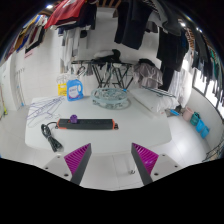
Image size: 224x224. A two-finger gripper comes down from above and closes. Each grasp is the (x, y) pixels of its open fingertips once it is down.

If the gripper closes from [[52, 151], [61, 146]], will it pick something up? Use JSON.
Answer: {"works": false, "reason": "off_balance"}

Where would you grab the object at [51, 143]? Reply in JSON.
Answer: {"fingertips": [[47, 143], [55, 137]]}

